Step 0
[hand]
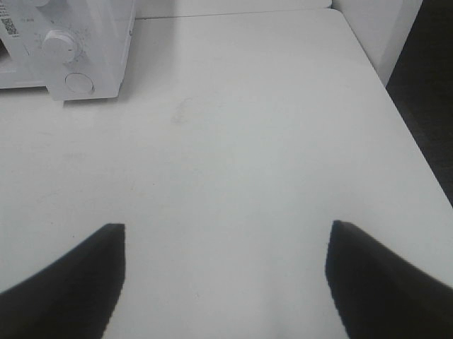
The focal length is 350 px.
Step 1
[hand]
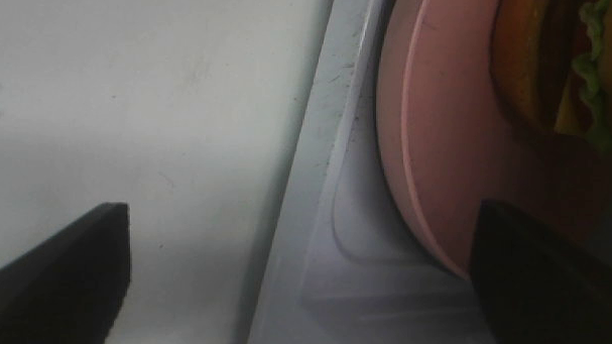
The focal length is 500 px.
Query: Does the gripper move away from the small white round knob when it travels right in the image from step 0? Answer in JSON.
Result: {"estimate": true}
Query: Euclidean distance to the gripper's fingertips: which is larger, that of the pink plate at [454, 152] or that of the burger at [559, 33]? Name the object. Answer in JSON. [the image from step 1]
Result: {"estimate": "burger"}
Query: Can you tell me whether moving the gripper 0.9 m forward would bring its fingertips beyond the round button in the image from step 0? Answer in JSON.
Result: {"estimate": true}
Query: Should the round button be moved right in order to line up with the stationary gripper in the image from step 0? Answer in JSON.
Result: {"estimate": true}
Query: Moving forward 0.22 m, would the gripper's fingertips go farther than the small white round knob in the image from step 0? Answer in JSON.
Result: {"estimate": false}
